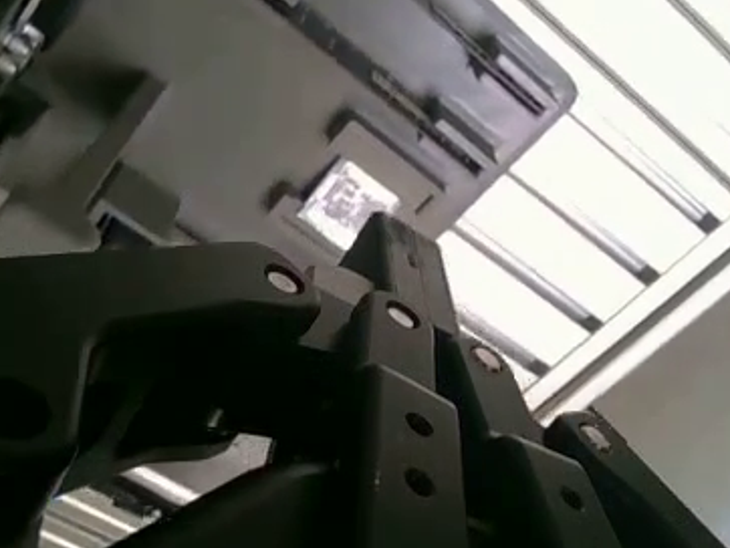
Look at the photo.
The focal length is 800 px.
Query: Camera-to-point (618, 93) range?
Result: 355 millimetres
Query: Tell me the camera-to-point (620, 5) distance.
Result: 335 millimetres
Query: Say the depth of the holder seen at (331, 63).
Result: 340 millimetres
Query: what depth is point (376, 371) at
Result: 97 millimetres
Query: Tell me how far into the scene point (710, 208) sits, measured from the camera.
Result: 386 millimetres
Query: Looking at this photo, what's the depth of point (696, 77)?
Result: 351 millimetres
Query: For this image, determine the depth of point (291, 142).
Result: 360 millimetres
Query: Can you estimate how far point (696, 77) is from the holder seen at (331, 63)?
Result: 161 millimetres
